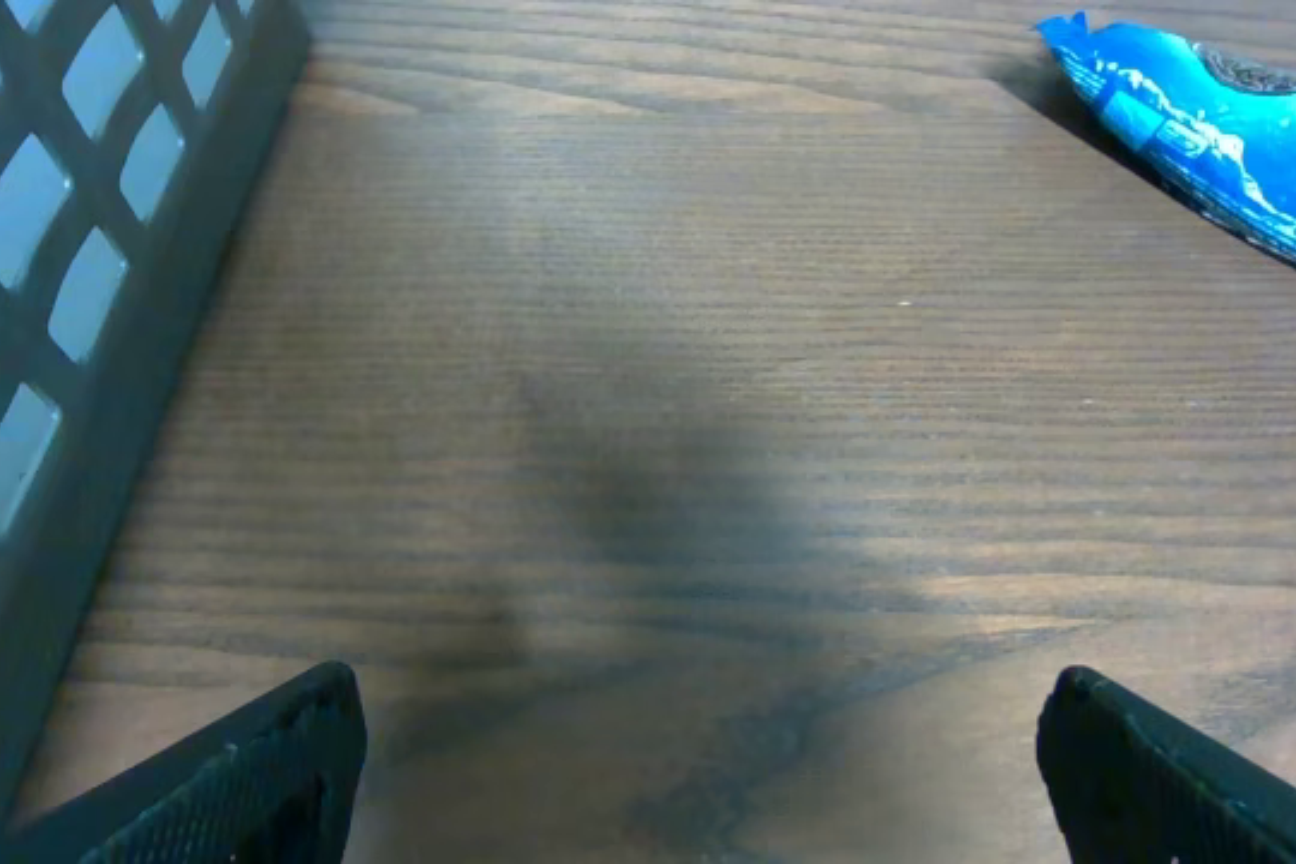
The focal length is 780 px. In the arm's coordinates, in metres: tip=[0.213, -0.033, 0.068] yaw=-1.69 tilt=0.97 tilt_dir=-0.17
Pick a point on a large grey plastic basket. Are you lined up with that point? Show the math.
Large grey plastic basket: at (102, 99)
Spot straight below the gripper: (660, 779)
Offset right in the image ≈ -0.113 m
Offset up in the image ≈ 0.108 m
Image right, in the arm's axes = (cos(yaw), sin(yaw)) = (cos(-1.69), sin(-1.69)) = (-0.119, -0.993)
Image up, in the arm's axes = (-sin(yaw), cos(yaw)) = (0.993, -0.119)
Move = offset right * image right + offset up * image up = -0.113 * (-0.119, -0.993) + 0.108 * (0.993, -0.119) = (0.121, 0.099) m
Target = tip + move = (0.213, -0.033) + (0.121, 0.099) = (0.334, 0.066) m
Distance to move = sqrt(0.121^2 + 0.099^2) = 0.156 m
Lined up (within 0.02 m)? 0.156 >= 0.02, so no
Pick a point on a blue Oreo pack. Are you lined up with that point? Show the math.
Blue Oreo pack: at (1292, 159)
Spot straight below the gripper: (660, 779)
Offset right in the image ≈ 0.187 m
Offset up in the image ≈ 0.172 m
Image right, in the arm's axes = (cos(yaw), sin(yaw)) = (cos(-1.69), sin(-1.69)) = (-0.119, -0.993)
Image up, in the arm's axes = (-sin(yaw), cos(yaw)) = (0.993, -0.119)
Move = offset right * image right + offset up * image up = 0.187 * (-0.119, -0.993) + 0.172 * (0.993, -0.119) = (0.149, -0.206) m
Target = tip + move = (0.213, -0.033) + (0.149, -0.206) = (0.362, -0.239) m
Distance to move = sqrt(0.149^2 + (-0.206)^2) = 0.254 m
Lined up (within 0.02 m)? 0.254 >= 0.02, so no
